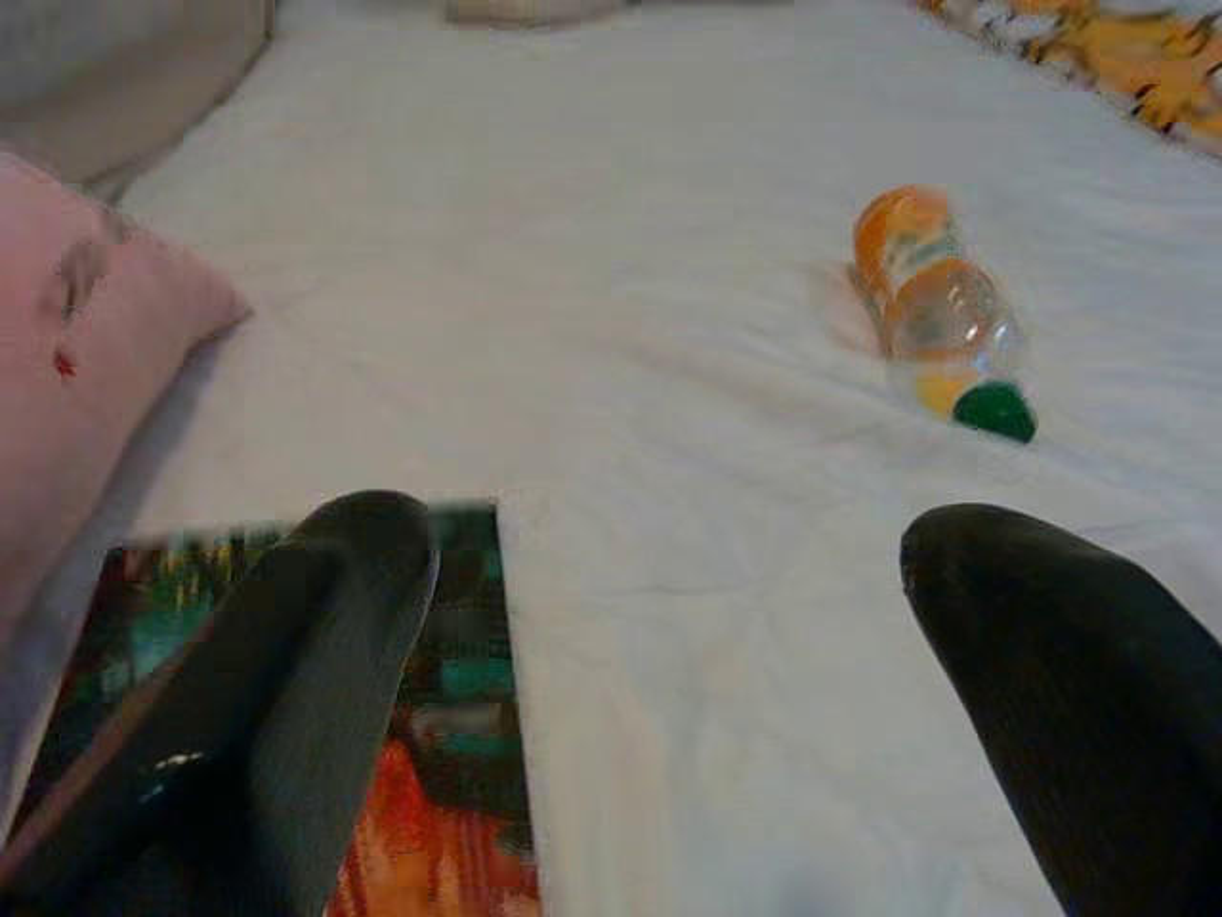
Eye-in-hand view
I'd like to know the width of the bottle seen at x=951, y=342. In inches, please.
2.5 inches

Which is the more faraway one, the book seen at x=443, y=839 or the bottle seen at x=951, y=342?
the bottle

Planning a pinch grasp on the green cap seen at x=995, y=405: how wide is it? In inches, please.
0.9 inches

